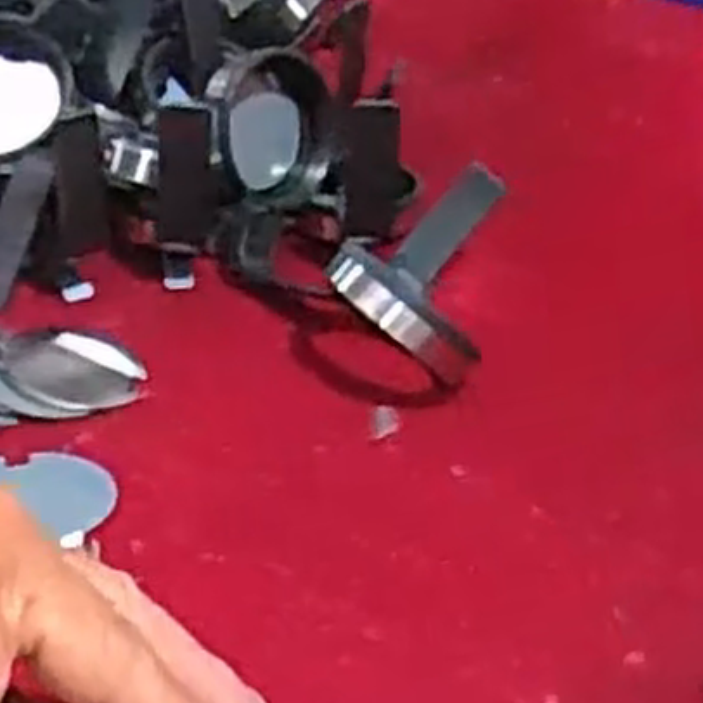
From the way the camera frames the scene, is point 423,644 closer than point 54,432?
Yes

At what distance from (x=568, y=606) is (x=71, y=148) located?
304 mm

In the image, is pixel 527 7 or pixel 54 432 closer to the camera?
pixel 54 432

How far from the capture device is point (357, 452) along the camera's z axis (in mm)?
535

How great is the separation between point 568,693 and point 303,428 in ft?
0.548

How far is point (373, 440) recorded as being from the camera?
0.543 metres

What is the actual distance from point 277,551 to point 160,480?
6.1 centimetres

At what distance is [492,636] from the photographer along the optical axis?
1.499 ft

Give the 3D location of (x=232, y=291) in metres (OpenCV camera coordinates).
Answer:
(-0.055, -0.027, 0.627)

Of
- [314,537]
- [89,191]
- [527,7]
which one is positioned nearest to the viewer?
[314,537]

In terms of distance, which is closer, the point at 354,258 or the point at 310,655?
the point at 310,655

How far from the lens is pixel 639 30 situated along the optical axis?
3.455ft

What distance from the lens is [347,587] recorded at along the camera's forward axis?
47.0cm

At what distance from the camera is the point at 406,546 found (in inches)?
19.31

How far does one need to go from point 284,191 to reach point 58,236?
0.384ft

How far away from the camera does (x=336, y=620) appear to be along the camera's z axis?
0.457 meters

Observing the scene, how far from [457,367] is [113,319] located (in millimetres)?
160

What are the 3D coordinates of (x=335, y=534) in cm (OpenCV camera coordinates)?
(-0.6, 6.8, 49.4)

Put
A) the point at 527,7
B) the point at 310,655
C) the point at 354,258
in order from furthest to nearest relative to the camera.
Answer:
1. the point at 527,7
2. the point at 354,258
3. the point at 310,655

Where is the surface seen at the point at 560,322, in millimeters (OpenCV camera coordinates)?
(102, -14, 655)

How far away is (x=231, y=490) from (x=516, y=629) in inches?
4.87

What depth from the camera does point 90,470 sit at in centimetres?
50.8

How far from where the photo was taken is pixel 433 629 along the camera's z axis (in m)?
0.457
